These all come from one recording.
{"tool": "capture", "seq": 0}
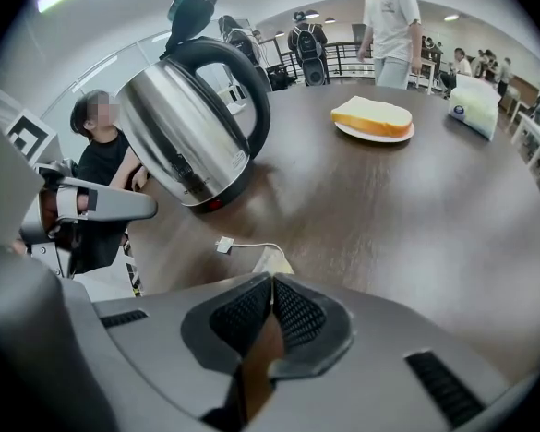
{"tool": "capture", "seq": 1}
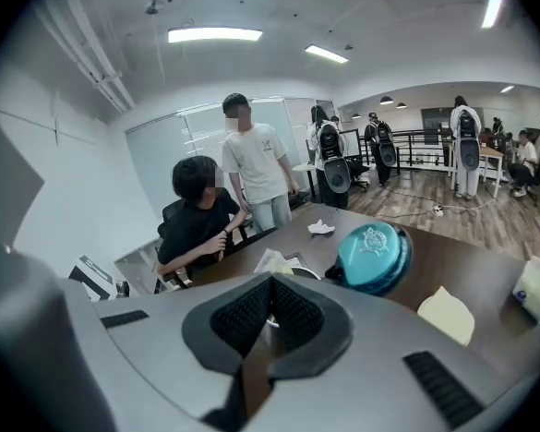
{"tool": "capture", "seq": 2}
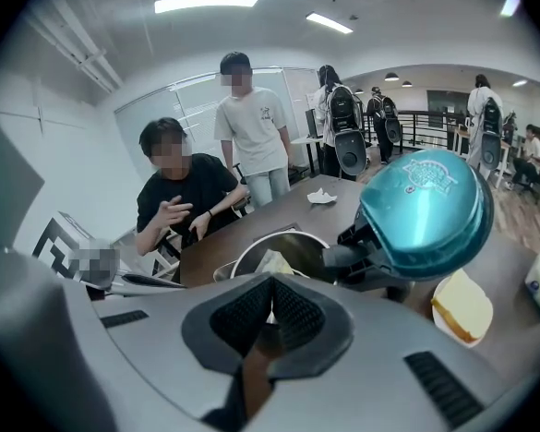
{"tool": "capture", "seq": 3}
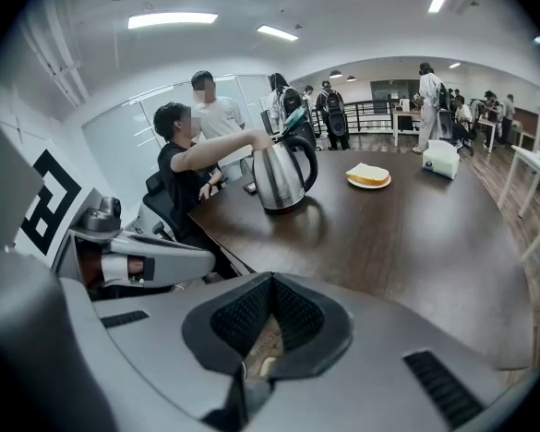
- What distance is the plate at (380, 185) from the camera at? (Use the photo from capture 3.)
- about 36.6 centimeters
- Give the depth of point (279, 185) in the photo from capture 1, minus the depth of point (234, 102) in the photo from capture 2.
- 34.1 centimeters
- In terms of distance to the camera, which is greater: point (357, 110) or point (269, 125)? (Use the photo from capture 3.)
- point (357, 110)
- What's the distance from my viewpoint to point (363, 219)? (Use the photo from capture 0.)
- about 14.4 centimeters
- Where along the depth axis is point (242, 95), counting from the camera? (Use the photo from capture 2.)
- about 71.7 centimeters
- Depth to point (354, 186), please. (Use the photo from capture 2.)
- about 50.5 centimeters
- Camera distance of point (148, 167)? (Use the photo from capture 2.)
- about 161.7 centimeters
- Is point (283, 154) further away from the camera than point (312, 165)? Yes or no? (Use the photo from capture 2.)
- no
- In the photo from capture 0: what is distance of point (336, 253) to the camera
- about 13.9 centimeters
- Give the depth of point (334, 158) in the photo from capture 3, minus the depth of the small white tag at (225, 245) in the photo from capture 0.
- 44.9 centimeters
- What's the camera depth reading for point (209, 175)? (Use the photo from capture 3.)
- about 97.0 centimeters
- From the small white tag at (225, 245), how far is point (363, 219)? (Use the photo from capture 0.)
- about 18.2 centimeters
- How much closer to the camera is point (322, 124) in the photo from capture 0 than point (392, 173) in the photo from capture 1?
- 228.2 centimeters
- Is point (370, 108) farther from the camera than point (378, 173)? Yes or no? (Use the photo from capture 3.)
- yes
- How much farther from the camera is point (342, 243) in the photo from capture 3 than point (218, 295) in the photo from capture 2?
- 21.9 centimeters
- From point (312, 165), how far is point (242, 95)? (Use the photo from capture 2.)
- about 219.4 centimeters
